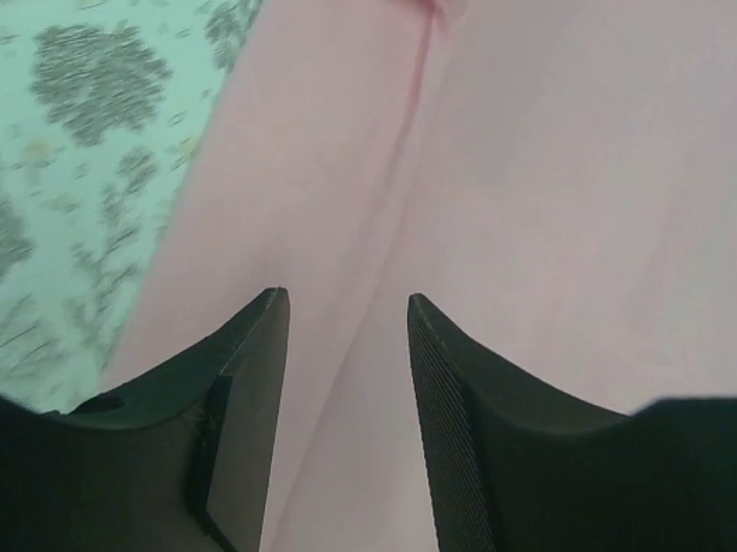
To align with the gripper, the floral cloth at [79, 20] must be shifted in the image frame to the right.
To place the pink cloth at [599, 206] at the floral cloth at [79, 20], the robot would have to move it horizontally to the left in the image.
